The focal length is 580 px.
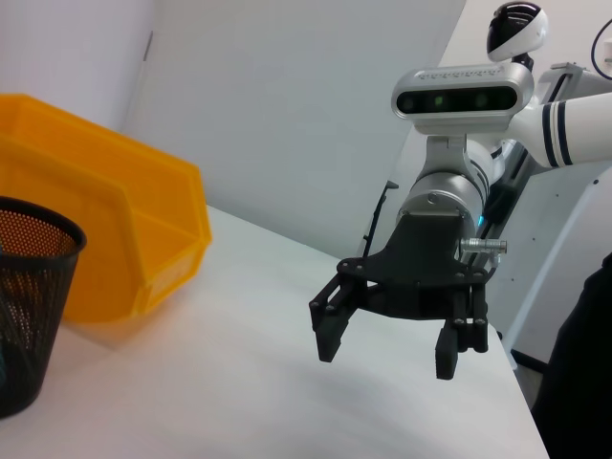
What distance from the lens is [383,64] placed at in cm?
82.3

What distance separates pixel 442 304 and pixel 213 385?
180 millimetres

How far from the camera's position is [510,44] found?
1996 millimetres

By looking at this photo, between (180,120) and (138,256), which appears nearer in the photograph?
(138,256)

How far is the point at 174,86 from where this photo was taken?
0.87 m

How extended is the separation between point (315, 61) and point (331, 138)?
11.0 centimetres

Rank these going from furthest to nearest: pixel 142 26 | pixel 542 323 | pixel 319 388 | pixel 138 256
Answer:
pixel 542 323, pixel 142 26, pixel 319 388, pixel 138 256

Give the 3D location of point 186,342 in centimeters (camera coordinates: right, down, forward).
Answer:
(-9.3, 9.2, 48.1)

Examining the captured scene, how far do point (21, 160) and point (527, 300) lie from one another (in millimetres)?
1978

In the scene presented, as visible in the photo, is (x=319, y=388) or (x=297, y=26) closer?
(x=319, y=388)

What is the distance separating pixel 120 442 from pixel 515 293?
1948 mm

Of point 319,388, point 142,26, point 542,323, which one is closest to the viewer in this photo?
point 319,388

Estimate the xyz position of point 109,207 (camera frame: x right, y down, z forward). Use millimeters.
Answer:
(-132, -17, 408)

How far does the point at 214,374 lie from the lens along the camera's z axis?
452 mm

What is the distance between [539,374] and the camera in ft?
9.76

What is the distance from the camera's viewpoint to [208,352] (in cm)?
47.9

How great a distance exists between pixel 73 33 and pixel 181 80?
227mm

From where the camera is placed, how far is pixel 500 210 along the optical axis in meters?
2.02

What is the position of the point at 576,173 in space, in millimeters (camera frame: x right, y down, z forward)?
(917, -194, 1951)

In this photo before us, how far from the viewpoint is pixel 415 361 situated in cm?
61.2

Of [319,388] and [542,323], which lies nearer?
[319,388]

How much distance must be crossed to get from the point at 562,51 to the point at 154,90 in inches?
84.84

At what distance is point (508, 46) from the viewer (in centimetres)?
200.0
